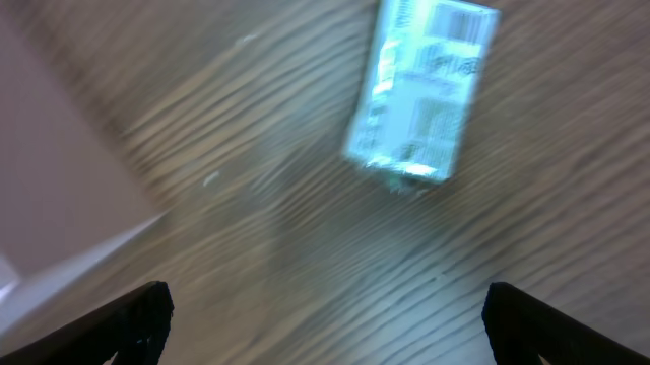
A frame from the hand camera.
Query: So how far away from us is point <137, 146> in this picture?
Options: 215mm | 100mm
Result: 215mm
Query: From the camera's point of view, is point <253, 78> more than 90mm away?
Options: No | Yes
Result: Yes
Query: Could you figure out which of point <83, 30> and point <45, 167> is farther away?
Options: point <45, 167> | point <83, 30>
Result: point <83, 30>
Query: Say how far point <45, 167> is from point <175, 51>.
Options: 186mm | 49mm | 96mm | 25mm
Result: 96mm
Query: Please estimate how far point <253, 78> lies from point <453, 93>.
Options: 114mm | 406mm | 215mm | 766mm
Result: 114mm
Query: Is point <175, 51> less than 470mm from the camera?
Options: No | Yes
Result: Yes
